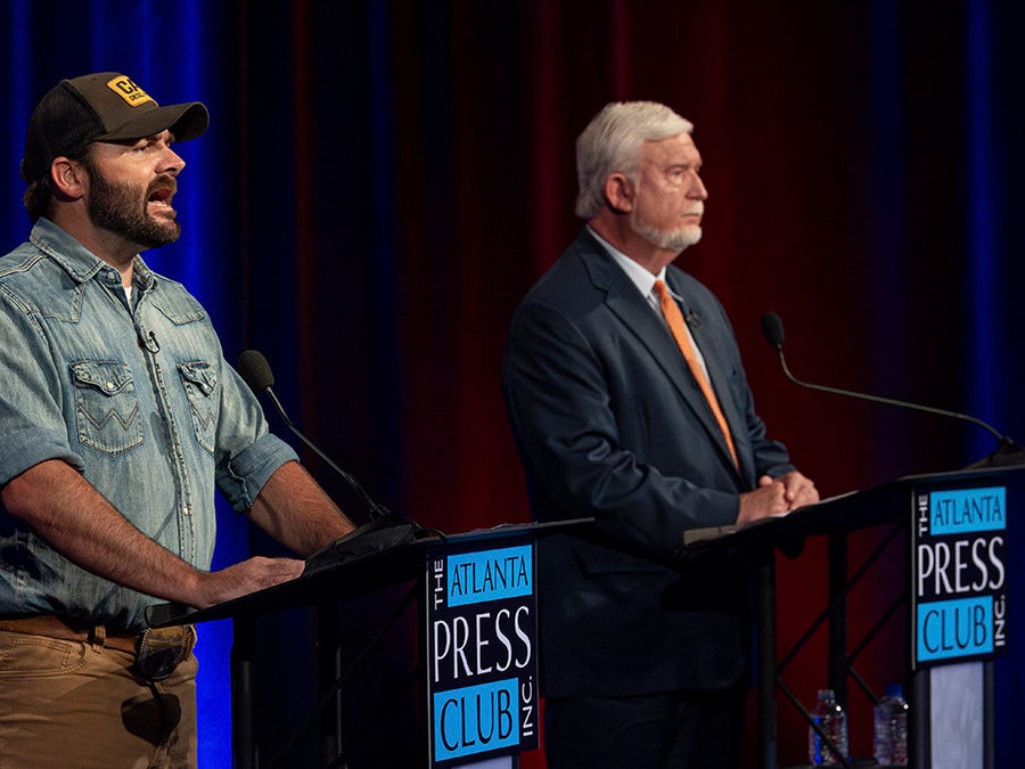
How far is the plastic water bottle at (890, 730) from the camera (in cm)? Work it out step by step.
Endpoints: (890, 685), (890, 767)
Actual size ≈ 21.0 cm
Apparent size = 767 − 685 = 82 px
Focal length ≈ 3310 px
Distance from the camera = focal length × actual size / apparent size = 3310 × 21.0 / 82 = 847.7 cm
